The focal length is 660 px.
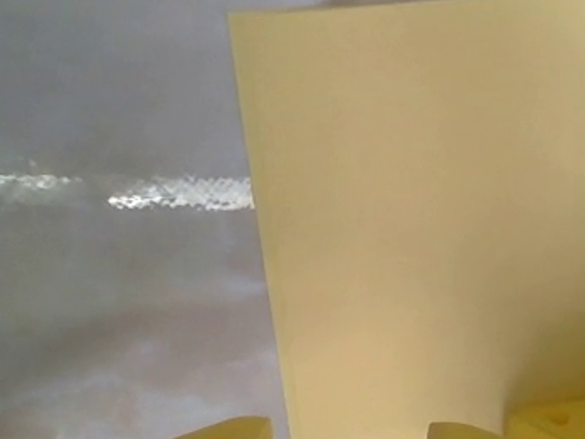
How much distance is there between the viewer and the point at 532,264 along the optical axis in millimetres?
146

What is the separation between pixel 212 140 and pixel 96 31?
26 millimetres

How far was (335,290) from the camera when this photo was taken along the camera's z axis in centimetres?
13.3

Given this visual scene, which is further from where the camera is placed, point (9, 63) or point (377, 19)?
point (377, 19)

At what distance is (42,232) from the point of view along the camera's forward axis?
0.10m

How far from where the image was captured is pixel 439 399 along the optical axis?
14.3 cm

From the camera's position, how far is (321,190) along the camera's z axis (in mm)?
129

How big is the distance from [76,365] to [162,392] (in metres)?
0.02

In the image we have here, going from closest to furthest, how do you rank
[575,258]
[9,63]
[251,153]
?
[9,63] → [251,153] → [575,258]

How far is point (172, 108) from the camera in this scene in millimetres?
113

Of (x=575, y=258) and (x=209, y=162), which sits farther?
(x=575, y=258)

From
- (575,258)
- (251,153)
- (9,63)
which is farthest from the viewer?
(575,258)

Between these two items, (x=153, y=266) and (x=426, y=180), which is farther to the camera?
(x=426, y=180)

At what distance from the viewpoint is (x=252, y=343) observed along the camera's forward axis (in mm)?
126

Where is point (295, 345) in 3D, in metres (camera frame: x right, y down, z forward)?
(0.001, 0.025, 0.131)

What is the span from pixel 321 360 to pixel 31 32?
0.260ft

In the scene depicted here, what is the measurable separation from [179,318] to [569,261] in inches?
3.47

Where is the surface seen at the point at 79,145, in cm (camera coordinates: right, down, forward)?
(-3.3, -1.2, 10.6)

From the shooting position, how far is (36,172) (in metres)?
0.10

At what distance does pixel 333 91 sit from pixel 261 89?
1.5 cm

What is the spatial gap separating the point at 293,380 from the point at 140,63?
66 mm

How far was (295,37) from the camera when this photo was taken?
0.404 feet

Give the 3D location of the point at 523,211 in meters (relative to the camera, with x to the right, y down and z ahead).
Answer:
(0.052, -0.002, 0.145)
